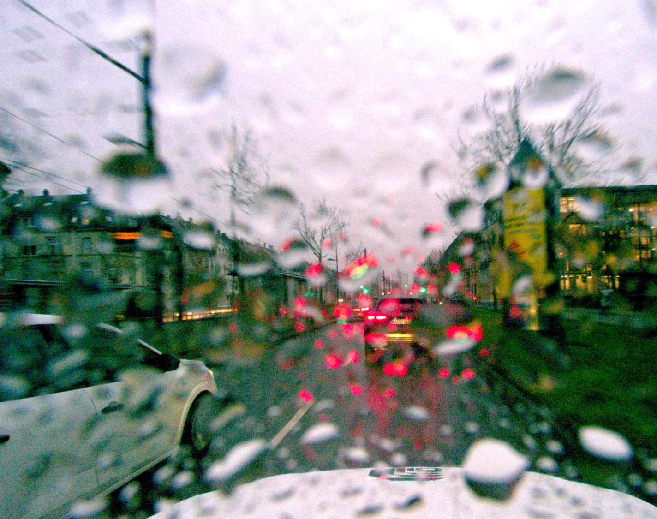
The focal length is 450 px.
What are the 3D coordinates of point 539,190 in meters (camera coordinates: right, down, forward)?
(5.06, -1.64, 10.16)

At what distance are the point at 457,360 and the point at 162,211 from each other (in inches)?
287

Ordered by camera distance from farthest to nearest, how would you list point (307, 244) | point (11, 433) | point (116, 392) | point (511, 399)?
point (307, 244), point (511, 399), point (116, 392), point (11, 433)

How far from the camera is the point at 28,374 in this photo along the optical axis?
9.22 feet

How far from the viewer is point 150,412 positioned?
12.1ft

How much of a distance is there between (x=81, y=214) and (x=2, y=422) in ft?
223

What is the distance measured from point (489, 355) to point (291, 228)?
2213cm

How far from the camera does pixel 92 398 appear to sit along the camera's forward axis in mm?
3188

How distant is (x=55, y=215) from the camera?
64.7m

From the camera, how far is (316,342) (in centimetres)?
1600

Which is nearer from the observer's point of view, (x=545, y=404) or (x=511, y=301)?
(x=545, y=404)

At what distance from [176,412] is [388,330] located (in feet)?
22.5

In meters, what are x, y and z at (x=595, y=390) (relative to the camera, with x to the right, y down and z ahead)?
(3.62, 1.73, 5.43)

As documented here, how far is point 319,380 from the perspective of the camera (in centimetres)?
826

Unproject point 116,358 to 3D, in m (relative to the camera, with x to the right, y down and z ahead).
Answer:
(-1.53, 0.74, 3.57)

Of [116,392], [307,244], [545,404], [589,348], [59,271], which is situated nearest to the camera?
[116,392]

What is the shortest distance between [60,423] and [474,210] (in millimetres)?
18188

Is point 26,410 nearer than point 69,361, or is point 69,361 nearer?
point 26,410

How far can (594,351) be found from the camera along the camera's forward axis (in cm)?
864

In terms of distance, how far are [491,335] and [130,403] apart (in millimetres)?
12791

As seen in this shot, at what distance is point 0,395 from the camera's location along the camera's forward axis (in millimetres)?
2583

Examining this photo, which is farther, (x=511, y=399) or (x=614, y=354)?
(x=614, y=354)

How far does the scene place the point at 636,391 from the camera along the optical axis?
508 cm
